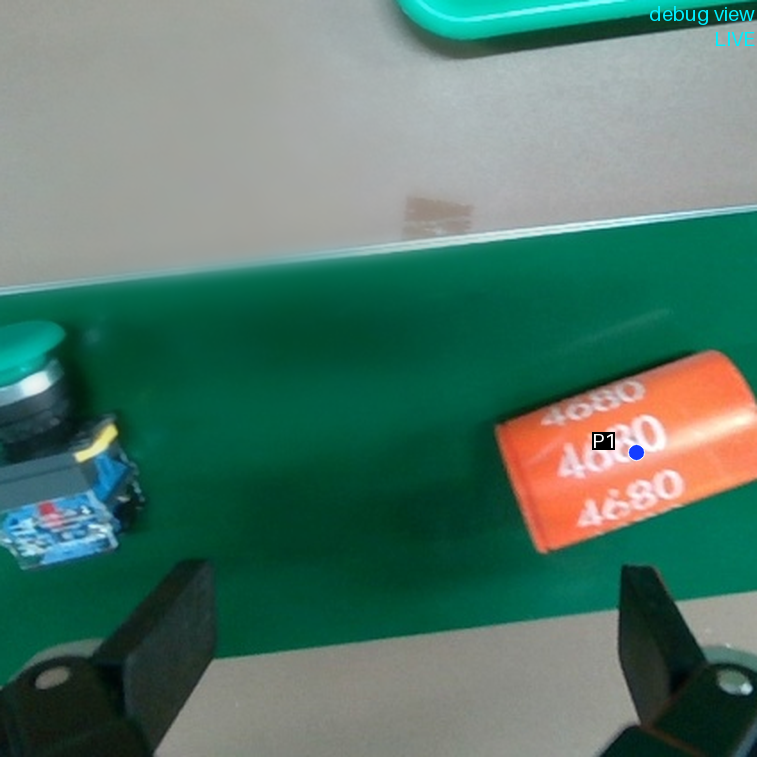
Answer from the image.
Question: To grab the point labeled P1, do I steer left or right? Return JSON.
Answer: {"value": "right"}

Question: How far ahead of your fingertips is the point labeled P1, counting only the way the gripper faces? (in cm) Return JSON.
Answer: {"value_cm": 5.0}

